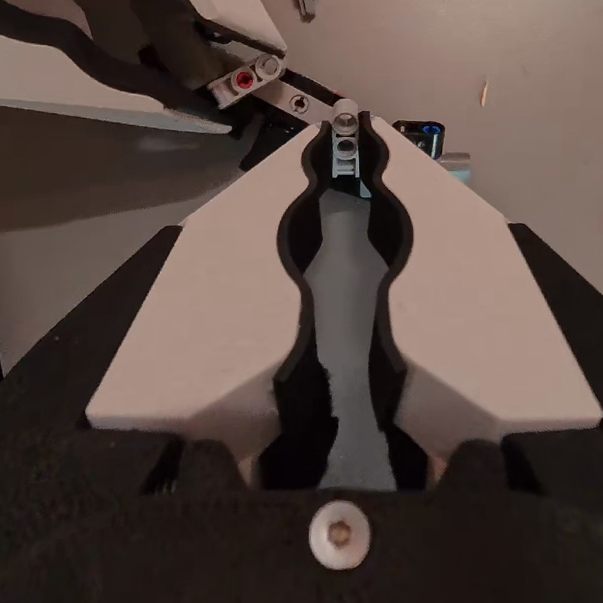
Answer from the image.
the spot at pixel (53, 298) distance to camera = 19.8 cm.
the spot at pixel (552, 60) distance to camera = 14.8 cm.
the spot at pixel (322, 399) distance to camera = 18.6 cm.
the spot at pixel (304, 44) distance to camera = 16.2 cm.
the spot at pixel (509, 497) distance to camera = 5.7 cm.
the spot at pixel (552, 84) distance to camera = 15.0 cm.
